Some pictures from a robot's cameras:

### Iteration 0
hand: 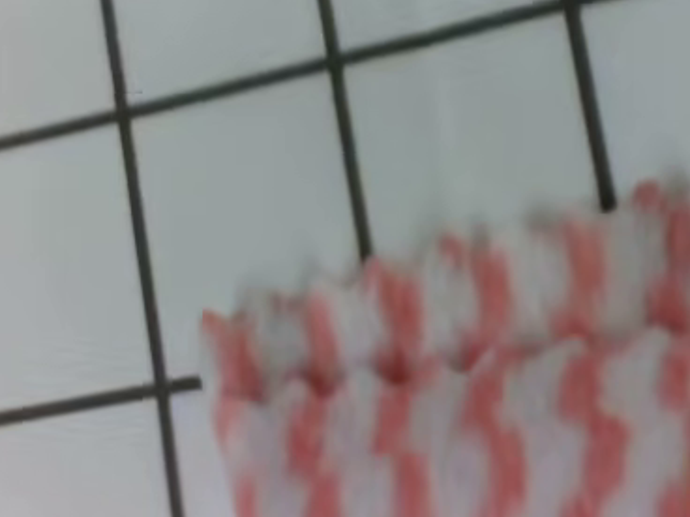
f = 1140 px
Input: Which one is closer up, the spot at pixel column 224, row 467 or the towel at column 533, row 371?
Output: towel at column 533, row 371
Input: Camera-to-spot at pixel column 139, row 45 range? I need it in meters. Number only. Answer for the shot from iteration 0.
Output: 0.218

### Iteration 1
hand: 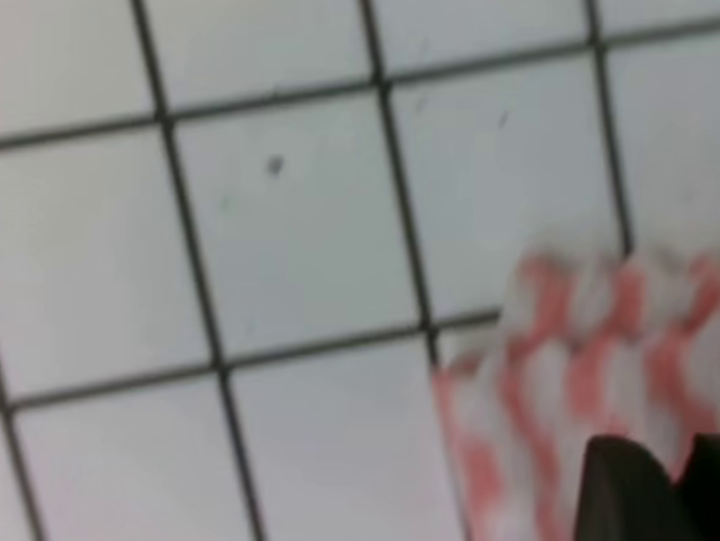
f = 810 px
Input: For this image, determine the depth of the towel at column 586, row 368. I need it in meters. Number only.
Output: 0.156
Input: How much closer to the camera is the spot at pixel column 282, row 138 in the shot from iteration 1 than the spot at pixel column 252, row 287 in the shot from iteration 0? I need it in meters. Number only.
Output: 0.050
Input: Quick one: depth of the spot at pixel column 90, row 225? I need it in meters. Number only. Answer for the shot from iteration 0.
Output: 0.220
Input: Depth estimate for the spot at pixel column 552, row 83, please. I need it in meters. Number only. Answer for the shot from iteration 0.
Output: 0.193
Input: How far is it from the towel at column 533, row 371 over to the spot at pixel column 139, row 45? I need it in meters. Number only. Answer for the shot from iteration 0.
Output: 0.102
